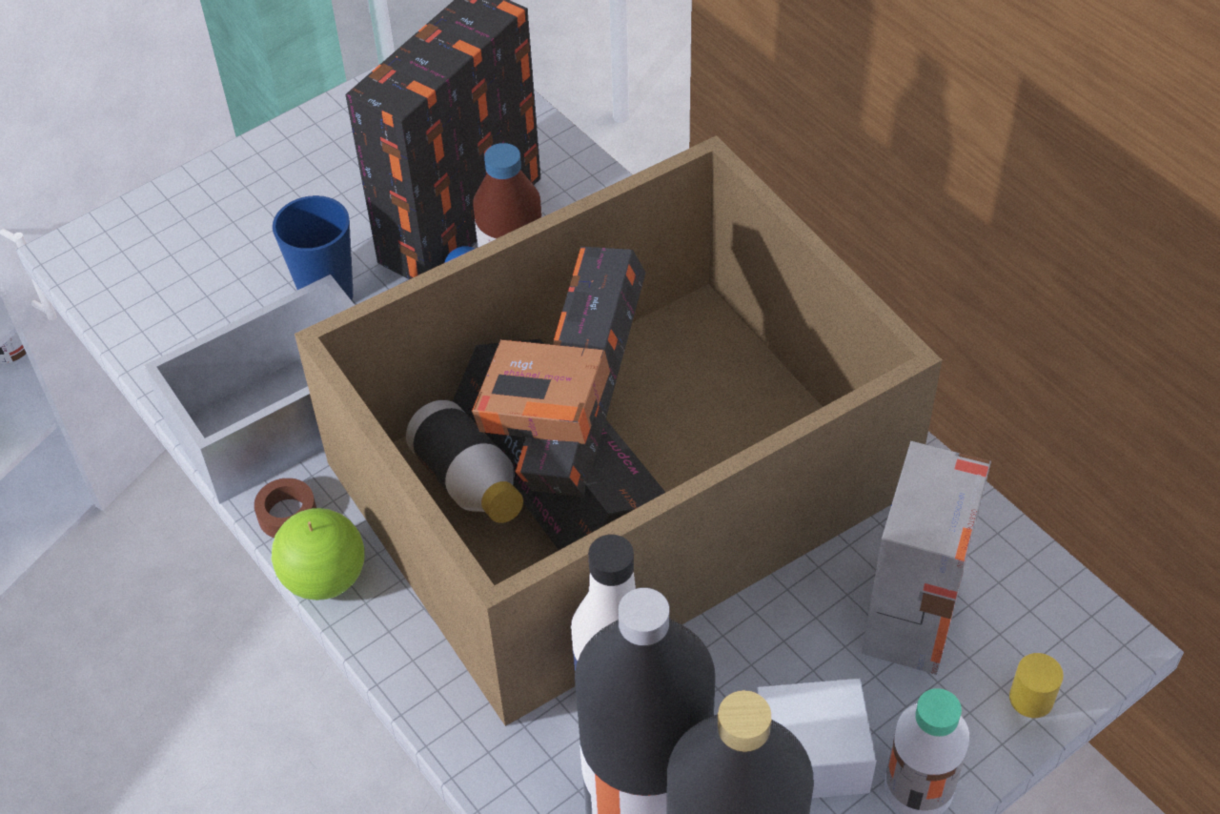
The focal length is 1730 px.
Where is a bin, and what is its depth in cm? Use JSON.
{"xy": [244, 386], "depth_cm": 153.1}
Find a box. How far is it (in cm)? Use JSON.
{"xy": [924, 556], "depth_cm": 122.4}
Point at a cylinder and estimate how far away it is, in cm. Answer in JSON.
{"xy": [1036, 685], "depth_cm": 128.6}
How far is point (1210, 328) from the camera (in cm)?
163.4
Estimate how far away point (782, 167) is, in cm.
210.5
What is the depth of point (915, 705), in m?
1.216
